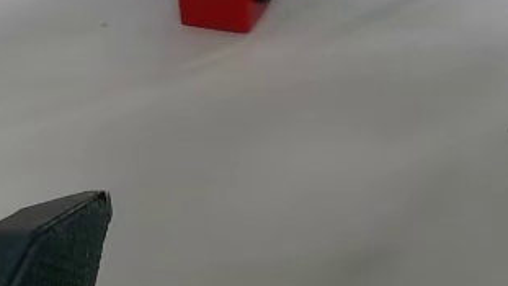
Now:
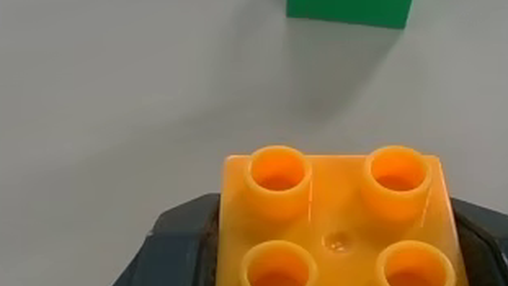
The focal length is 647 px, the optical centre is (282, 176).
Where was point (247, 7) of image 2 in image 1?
[112, 129]
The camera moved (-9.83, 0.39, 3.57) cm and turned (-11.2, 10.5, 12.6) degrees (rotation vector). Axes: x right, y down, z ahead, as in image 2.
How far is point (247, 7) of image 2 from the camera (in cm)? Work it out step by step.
In image 1: (112, 129)
Lens distortion: small
Without the rotation = (112, 129) rotated by (11.2, -10.5, -12.6) degrees = (-51, 48)
Parallax in x = -51 − 247 = -298 px
Pixels from centre = -51 − 282 = -333 px
Depth = (focal length × move right − pixels from centre × move ahead) ÷ parallax = (647 × (-9.83) − (-333) × 3.57) ÷ (-298) = (-6360.01 − (-1188.81)) ÷ (-298) = -5171.2 ÷ (-298) = 17.4 cm
